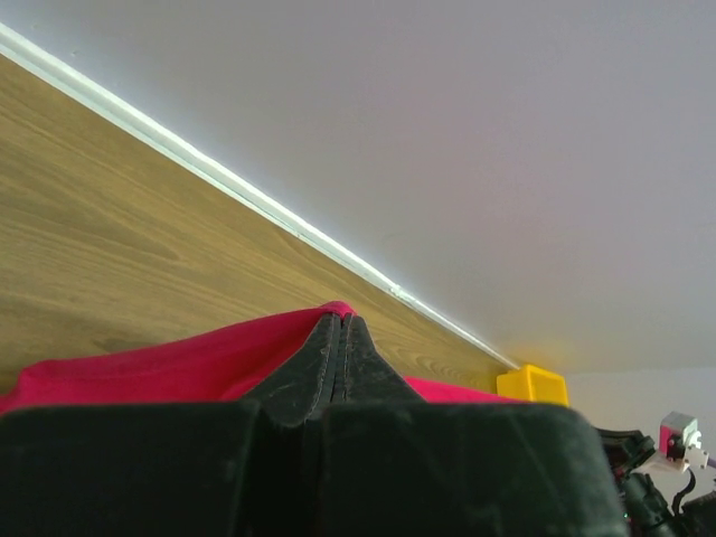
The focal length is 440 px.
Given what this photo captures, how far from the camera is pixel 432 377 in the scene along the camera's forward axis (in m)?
0.583

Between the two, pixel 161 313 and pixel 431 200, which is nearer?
pixel 161 313

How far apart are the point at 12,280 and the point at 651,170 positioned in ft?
1.429

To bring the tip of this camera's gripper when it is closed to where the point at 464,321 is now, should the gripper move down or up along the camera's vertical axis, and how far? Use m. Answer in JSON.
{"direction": "down", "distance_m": 0.056}

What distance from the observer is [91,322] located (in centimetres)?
25.8

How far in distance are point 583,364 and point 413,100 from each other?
749 mm

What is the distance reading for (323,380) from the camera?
88 millimetres

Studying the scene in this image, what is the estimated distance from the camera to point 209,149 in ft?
1.145

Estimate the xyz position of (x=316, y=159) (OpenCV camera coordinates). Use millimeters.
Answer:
(-37, -93, 354)

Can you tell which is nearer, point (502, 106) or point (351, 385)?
point (351, 385)

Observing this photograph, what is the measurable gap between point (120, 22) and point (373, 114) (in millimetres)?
162

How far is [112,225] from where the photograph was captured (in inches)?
11.06

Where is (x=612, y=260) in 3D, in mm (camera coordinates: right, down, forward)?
(274, -16, 474)

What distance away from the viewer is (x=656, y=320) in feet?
2.054

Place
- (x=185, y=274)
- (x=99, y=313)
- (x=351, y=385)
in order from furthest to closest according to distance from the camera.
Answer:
(x=185, y=274), (x=99, y=313), (x=351, y=385)

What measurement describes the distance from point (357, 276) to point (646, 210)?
0.937ft

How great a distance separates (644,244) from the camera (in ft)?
1.444

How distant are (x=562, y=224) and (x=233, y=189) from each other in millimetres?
305

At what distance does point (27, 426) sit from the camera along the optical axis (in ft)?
0.109

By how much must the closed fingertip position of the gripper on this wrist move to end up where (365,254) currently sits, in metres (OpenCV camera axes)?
(0.010, -0.039, 0.348)

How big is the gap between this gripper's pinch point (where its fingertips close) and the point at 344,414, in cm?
11.4

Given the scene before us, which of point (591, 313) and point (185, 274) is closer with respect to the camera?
point (185, 274)

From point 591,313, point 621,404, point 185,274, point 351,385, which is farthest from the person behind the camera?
point 621,404

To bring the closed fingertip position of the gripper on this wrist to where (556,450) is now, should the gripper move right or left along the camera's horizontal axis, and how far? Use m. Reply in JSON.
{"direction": "right", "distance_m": 0.020}

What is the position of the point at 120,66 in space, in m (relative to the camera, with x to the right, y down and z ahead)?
(-0.156, -0.135, 0.281)

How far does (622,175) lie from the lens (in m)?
0.345

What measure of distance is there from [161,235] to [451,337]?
1.515 ft
